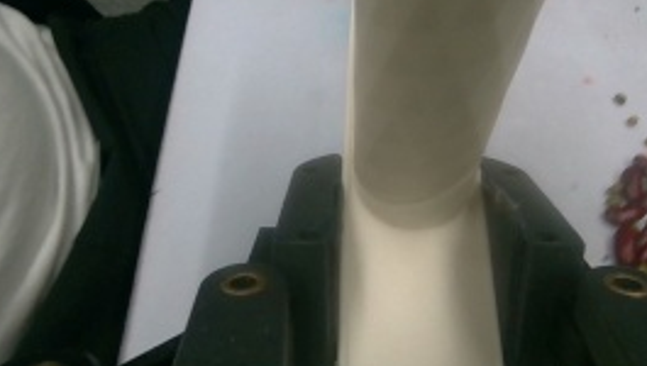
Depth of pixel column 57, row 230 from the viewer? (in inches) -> about 9.2 in
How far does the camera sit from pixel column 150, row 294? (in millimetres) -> about 182 mm
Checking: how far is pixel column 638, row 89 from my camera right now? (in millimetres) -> about 226 mm
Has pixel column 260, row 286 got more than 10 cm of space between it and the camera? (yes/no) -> no
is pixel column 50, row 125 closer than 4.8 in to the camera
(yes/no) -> no
